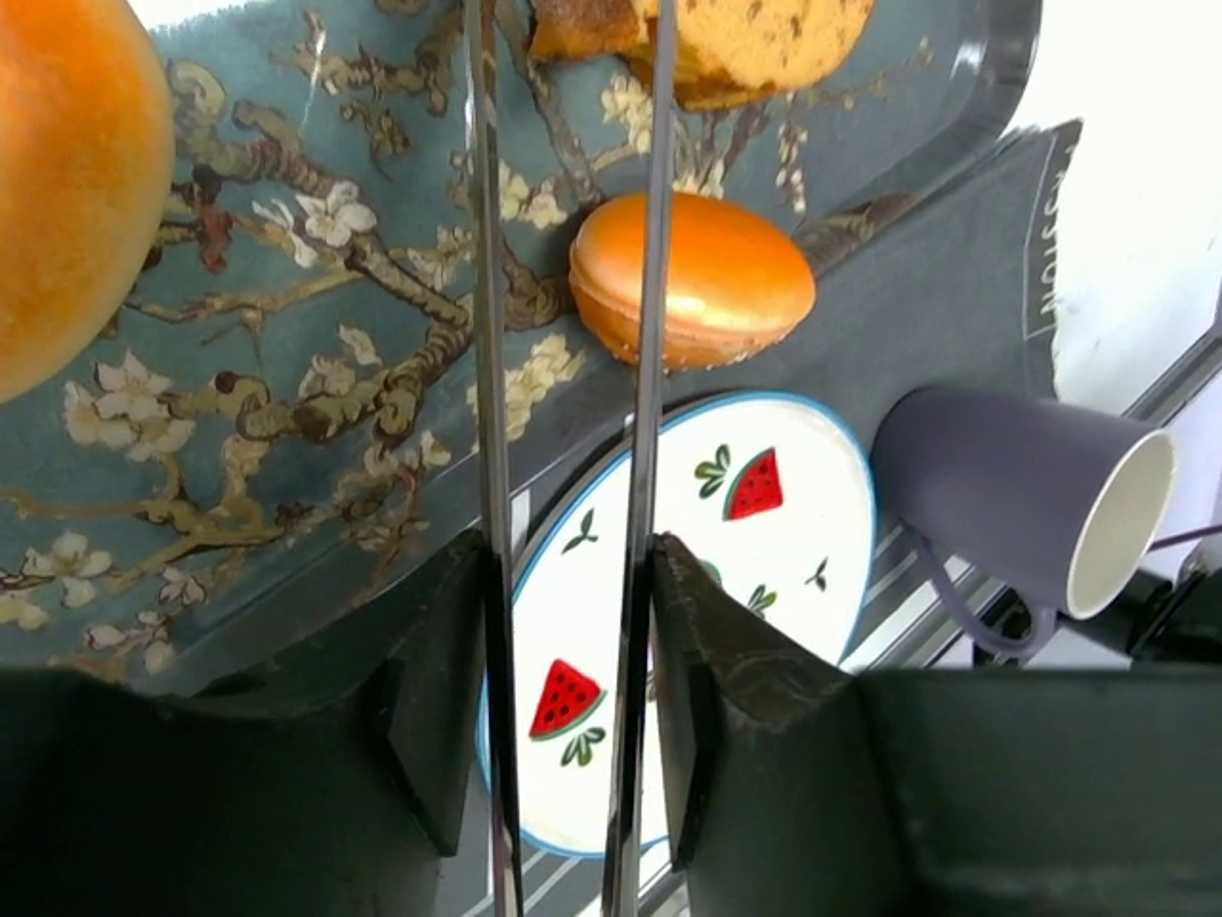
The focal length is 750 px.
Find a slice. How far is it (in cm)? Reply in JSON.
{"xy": [569, 696], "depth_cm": 28.6}
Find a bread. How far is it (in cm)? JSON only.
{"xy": [745, 48], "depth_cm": 20.5}
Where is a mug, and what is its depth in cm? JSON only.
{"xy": [1045, 491], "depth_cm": 29.1}
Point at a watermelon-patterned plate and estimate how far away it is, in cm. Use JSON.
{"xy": [766, 488], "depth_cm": 31.2}
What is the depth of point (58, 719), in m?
0.04
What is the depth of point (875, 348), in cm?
32.7
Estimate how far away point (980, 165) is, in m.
0.32
